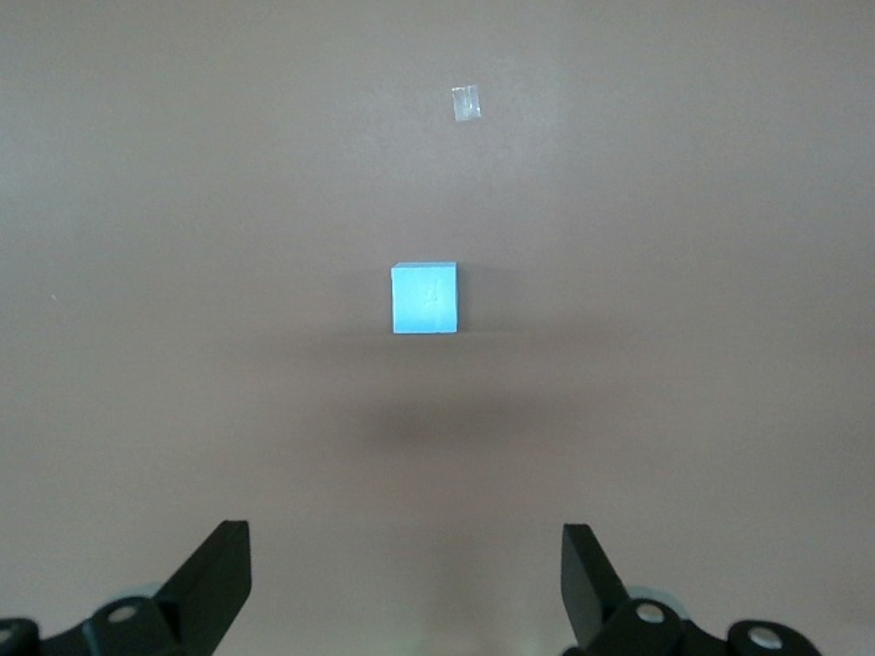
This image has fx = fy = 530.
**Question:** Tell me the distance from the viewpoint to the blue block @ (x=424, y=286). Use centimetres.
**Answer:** roughly 49.0 centimetres

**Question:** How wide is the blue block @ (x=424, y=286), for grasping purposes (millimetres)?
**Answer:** roughly 60 millimetres

